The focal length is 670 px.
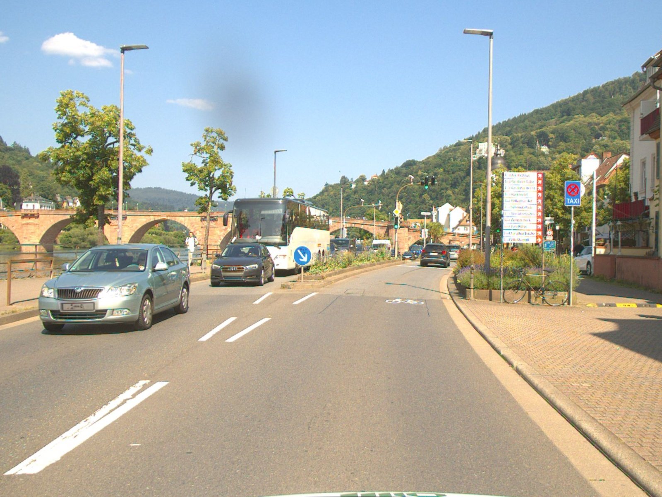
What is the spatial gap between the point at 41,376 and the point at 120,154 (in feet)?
57.5

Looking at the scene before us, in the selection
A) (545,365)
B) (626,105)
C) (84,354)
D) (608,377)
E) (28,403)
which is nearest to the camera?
(28,403)

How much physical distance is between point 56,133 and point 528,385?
21732 mm

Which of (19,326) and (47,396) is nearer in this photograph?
(47,396)

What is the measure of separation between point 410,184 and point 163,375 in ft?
137

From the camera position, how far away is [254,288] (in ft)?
69.6

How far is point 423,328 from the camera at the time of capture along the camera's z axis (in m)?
11.9

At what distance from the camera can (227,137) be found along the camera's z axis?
36.9 metres

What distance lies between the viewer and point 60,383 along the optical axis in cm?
739

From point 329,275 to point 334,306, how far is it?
865 centimetres

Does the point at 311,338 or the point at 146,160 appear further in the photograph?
the point at 146,160

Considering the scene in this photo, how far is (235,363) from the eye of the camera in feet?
27.6

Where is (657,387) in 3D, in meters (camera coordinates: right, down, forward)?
(3.41, 1.39, 6.86)

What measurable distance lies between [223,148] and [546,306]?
80.1 ft

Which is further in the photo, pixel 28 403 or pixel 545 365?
pixel 545 365

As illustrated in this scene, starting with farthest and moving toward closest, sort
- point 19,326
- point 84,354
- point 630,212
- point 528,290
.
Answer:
point 630,212, point 528,290, point 19,326, point 84,354

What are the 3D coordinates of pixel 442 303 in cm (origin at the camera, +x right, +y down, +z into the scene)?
(284, 133, 1683)

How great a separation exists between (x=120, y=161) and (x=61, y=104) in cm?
283

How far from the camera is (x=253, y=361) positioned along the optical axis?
858cm

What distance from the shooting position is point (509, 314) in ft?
45.9

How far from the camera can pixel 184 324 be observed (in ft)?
40.5

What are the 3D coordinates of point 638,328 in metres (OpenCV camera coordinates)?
(5.64, 1.40, 12.04)

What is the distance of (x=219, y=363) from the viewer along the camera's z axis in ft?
27.7
